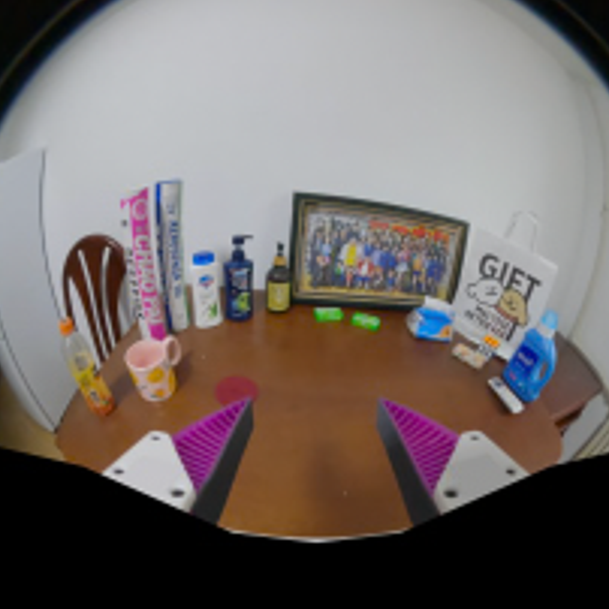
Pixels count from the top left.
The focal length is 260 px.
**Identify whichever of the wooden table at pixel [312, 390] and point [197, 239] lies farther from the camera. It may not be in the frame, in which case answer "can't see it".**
point [197, 239]

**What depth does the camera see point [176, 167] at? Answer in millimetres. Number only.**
712

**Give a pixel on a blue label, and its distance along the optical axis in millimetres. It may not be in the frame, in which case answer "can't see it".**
[206, 287], 645 mm

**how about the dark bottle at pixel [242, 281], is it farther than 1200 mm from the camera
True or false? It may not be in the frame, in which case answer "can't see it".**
false

